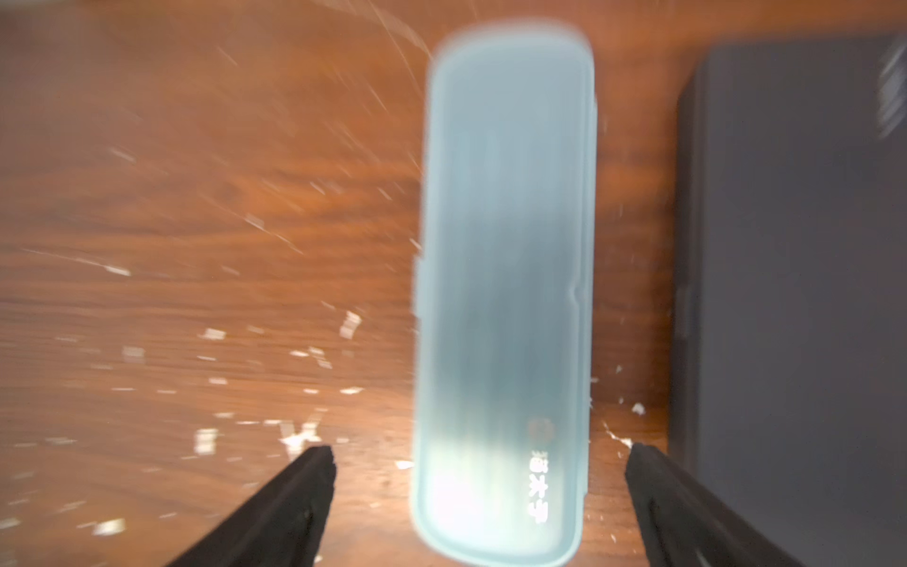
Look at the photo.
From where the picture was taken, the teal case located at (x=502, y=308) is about 14.6 cm away.
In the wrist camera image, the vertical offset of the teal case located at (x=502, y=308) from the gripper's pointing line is 1.4 cm up.
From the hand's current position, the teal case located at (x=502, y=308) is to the right.
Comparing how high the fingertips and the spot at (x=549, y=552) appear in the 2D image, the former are higher.
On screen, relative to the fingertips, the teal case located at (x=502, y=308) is higher.
